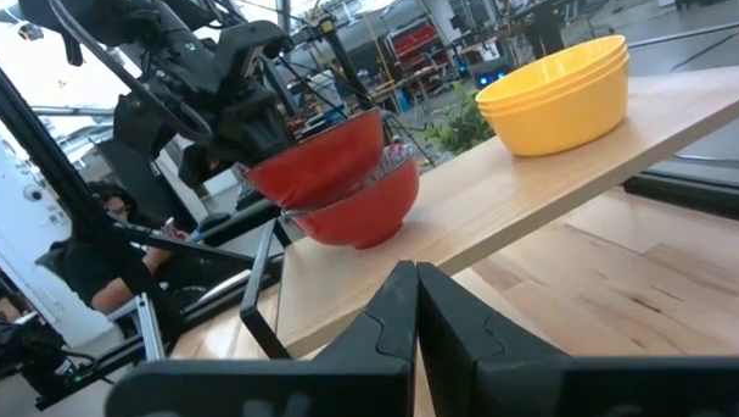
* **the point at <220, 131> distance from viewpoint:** 33 cm
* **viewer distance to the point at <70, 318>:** 331 cm
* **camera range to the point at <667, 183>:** 43 cm
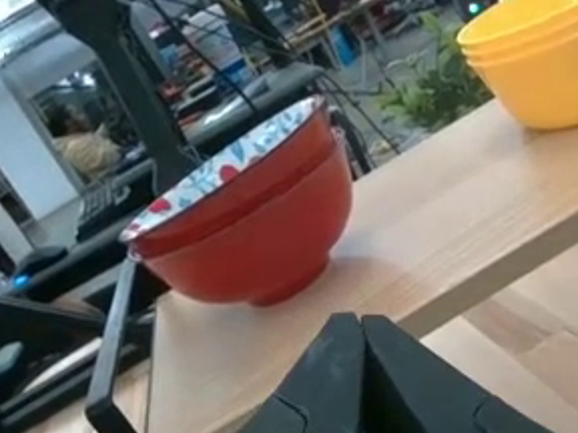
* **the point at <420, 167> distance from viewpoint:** 39 cm
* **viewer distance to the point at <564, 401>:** 37 cm
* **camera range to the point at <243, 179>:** 26 cm
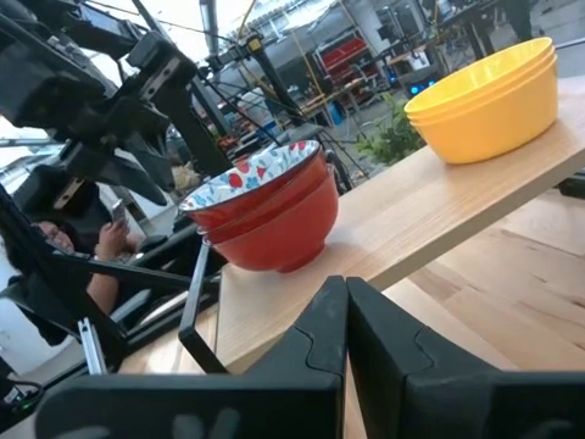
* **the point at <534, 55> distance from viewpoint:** 27 cm
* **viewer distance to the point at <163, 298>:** 87 cm
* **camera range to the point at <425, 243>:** 25 cm
